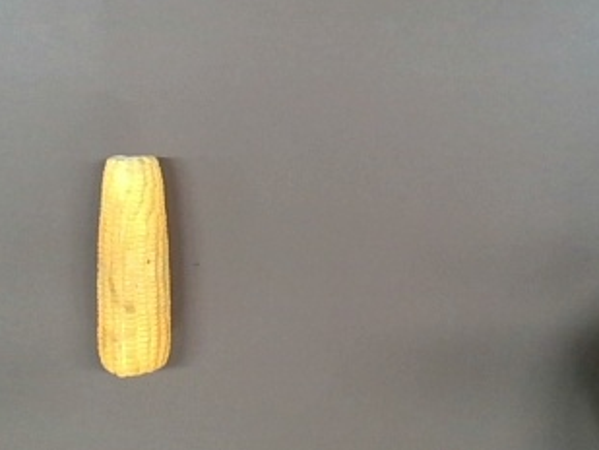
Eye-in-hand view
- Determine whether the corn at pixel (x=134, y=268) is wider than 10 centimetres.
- No
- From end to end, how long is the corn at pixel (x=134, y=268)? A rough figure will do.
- Approximately 15 centimetres
